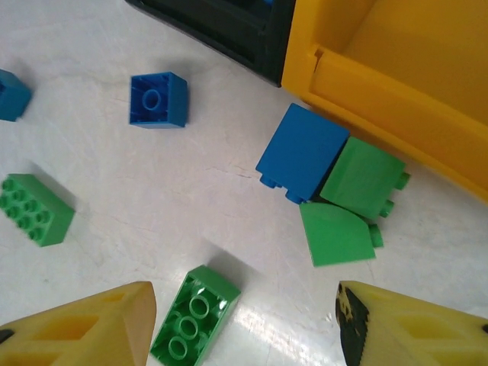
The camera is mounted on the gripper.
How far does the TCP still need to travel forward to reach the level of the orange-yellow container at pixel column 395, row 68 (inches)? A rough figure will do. 4 inches
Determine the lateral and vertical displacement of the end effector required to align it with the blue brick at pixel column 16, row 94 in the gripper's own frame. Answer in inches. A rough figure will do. left: 8 inches; up: 1 inch
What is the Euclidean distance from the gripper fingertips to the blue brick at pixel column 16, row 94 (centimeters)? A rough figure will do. 27 centimeters
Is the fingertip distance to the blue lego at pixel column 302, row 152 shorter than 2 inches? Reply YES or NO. NO
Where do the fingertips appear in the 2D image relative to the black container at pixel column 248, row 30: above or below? below
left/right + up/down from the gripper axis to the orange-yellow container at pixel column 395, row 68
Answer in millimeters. right: 79 millimeters; up: 58 millimeters
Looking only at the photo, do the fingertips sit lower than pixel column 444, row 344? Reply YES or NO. NO
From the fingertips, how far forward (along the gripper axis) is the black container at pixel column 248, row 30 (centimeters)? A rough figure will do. 9 centimeters
